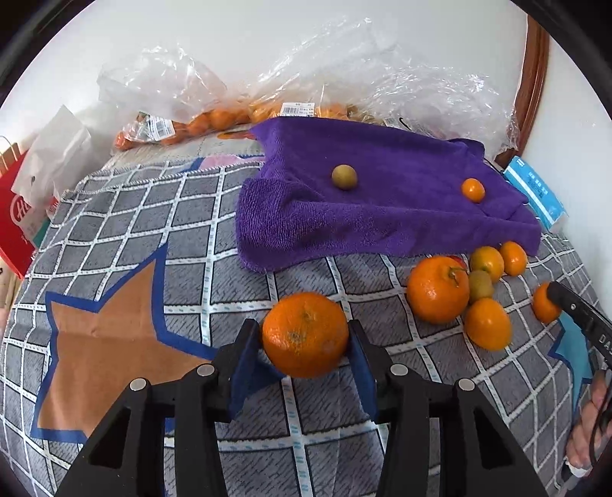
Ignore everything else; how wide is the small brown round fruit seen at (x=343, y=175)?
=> 0.023 m
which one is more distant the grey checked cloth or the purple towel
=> the purple towel
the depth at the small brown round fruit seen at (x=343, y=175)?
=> 0.199 m
